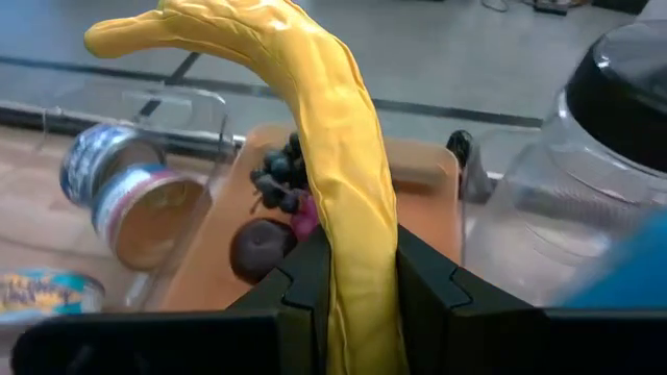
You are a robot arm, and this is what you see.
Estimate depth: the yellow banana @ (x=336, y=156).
96 mm.
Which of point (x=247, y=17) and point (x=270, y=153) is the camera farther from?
Point (x=270, y=153).
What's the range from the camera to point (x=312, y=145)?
98 mm.
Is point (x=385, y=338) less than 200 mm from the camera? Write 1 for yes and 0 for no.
1
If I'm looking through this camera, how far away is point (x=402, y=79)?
1812 mm.
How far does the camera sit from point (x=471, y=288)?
66 mm.
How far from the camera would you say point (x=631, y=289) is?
188 mm.
